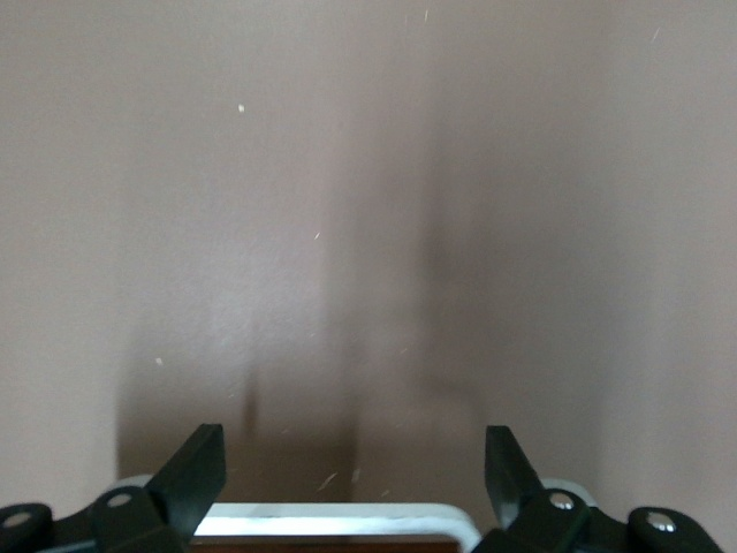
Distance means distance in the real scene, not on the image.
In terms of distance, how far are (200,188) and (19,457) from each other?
0.755 feet

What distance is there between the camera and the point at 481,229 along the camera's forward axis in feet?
1.059

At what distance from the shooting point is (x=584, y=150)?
1.060 feet

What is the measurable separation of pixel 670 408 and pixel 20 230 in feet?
1.609

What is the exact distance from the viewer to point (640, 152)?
326mm

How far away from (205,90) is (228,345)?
178 millimetres

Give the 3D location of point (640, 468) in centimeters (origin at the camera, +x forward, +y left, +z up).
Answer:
(33.9, -20.6, -14.3)

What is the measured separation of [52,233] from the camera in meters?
0.307

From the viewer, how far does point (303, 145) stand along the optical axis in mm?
313

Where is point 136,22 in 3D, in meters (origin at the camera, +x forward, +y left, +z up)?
(0.302, 0.161, 0.177)

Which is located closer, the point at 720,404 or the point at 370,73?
the point at 370,73

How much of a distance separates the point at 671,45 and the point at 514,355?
0.254 meters

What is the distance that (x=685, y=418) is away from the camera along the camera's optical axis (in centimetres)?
33.9

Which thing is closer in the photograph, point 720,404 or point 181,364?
point 181,364

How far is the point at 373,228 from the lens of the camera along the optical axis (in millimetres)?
319

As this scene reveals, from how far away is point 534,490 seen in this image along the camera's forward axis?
0.113 meters

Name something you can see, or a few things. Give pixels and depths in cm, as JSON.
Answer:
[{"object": "handle", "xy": [334, 520], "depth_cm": 20.3}]
